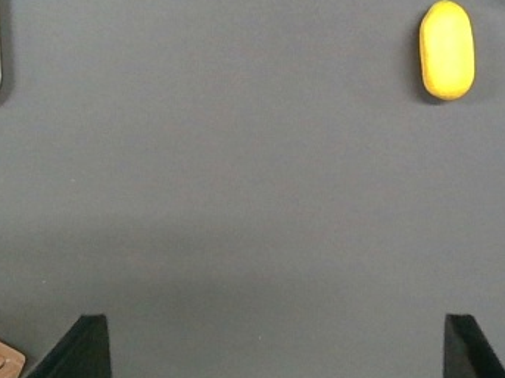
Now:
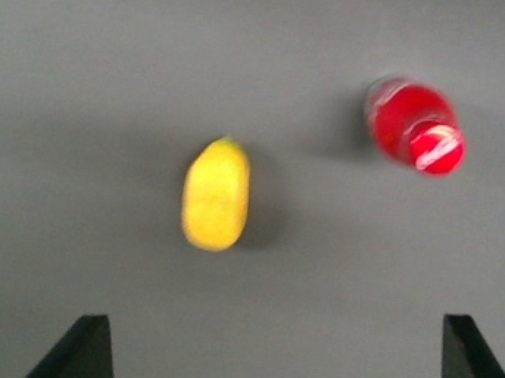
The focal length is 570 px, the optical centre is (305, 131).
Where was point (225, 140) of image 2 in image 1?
[444, 0]
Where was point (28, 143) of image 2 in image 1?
[266, 45]
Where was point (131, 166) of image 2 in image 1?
[359, 47]
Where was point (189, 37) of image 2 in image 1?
out of view
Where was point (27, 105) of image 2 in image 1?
[260, 11]
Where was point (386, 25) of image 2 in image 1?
out of view
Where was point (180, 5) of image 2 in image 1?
out of view
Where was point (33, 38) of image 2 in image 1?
out of view
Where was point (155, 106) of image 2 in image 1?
out of view
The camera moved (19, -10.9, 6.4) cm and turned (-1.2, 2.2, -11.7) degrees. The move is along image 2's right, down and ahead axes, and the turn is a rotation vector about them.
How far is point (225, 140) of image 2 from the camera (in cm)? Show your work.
Same point in image 1: (444, 0)
Lens distortion: small
Corrected for the turn = (444, 0) rotated by (1.2, -2.2, 11.7) degrees = (446, 17)
Parallax in x = 446 - 225 = 221 px
Pixels from centre = 446 - 305 = 141 px
Depth = (focal length × move right - pixels from centre × move ahead) / parallax = (570 × 19 - 141 × 6.4) / 221 = (10830 - 902.4) / 221 = 9927.6 / 221 = 44.9 cm
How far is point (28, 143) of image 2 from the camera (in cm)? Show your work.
Same point in image 1: (266, 45)
Lens distortion: small
Corrected for the turn = (266, 45) rotated by (1.2, -2.2, 11.7) degrees = (264, 24)
Parallax in x = 264 - 28 = 236 px
Pixels from centre = 264 - 305 = -41 px
Depth = (focal length × move right - pixels from centre × move ahead) / parallax = (570 × 19 - (-41) × 6.4) / 236 = (10830 - (-262.4)) / 236 = 11092.4 / 236 = 47.0 cm
